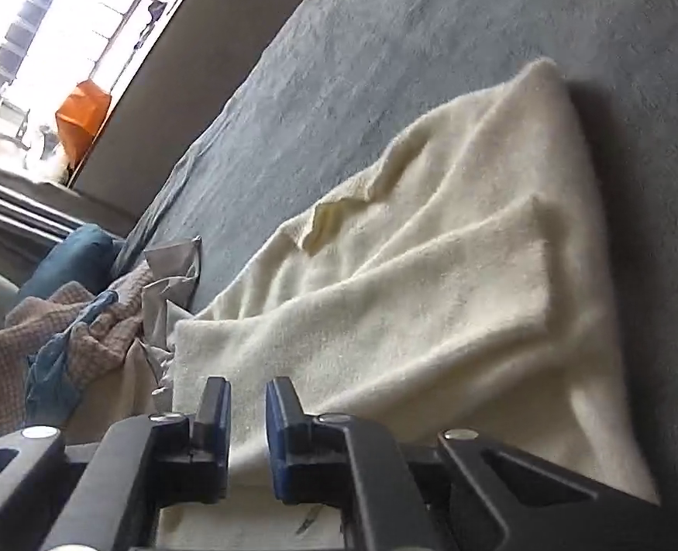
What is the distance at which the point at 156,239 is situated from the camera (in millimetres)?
1062

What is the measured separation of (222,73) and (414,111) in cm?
130.8

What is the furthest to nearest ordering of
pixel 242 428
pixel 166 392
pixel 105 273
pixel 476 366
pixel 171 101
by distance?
1. pixel 171 101
2. pixel 105 273
3. pixel 166 392
4. pixel 242 428
5. pixel 476 366

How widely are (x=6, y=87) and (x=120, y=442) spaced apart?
2.754 metres

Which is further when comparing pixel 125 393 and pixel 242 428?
pixel 125 393

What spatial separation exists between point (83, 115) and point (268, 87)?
124.6 cm

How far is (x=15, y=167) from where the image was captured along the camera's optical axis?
1832 mm

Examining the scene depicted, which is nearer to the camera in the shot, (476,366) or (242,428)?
(476,366)

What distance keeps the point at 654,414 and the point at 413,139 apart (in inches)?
10.36

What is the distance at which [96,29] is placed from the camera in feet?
7.249

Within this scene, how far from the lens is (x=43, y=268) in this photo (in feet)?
3.543

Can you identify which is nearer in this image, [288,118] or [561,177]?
[561,177]

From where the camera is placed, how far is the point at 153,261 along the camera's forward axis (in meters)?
0.801

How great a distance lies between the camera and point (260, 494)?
15.69 inches

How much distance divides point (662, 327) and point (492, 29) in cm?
31.3

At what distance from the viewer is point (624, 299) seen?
0.267 m

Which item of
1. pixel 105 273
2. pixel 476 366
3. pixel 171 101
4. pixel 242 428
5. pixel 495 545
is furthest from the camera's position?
pixel 171 101

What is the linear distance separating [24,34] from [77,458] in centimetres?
272.6

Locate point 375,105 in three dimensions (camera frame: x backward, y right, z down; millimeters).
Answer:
(-575, 40, -174)

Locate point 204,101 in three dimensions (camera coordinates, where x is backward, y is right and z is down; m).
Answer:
(-1.704, -0.407, -0.545)

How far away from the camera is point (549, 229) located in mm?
269

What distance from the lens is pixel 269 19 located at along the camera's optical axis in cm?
156.5

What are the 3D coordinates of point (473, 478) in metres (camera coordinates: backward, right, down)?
(-0.079, 0.020, 0.029)
